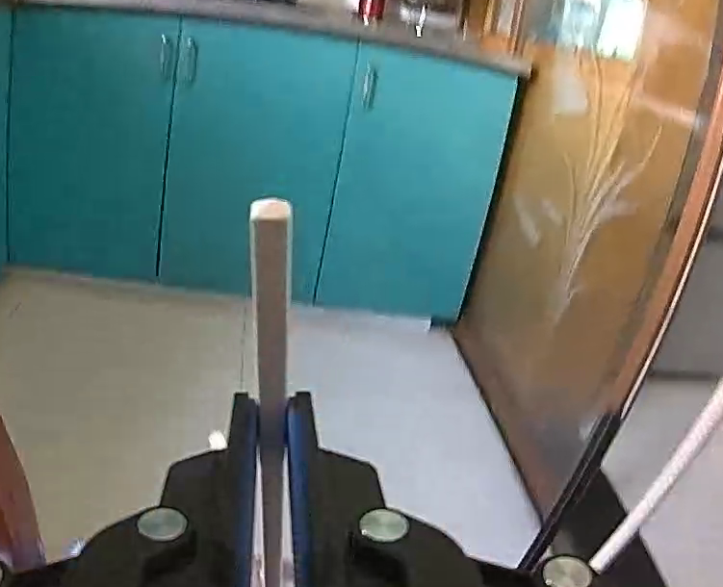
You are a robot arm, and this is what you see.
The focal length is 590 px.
- Which of pixel (121, 431) and pixel (311, 191) is the camera farther from? Return JSON.
- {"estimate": "pixel (311, 191)"}
- depth check: pixel (107, 193) vs pixel (504, 511), which is farther
Return JSON.
- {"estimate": "pixel (107, 193)"}
- How far off is pixel (679, 426) from whoever took this picture (metres)? Return JSON.
- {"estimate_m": 1.56}
- Camera-to-pixel (253, 157) range (metres)? Return JSON.
- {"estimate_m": 1.41}
- Estimate the distance from the camera to pixel (678, 246). In metres, please. Return JSON.
- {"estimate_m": 0.85}
